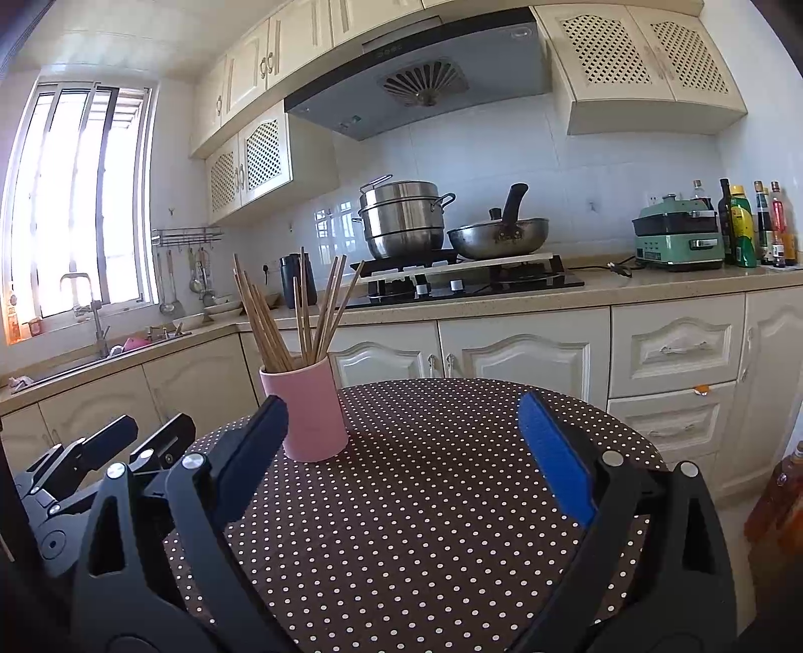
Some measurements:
Input: Can you see the wok?
Output: Yep.
Input: I want to know how far the kitchen counter @ (653, 286) is from the camera. (Unit: cm) Digits only.
Output: 50.4
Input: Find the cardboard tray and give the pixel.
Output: Cardboard tray not visible.
